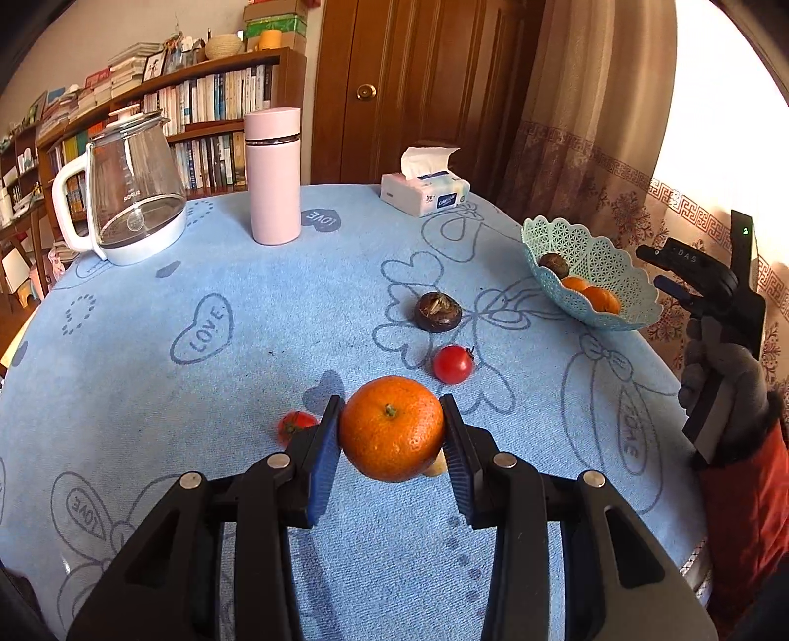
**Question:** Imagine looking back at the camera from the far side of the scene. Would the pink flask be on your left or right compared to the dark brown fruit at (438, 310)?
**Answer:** Right

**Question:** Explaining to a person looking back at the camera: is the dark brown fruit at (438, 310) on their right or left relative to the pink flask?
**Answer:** Left

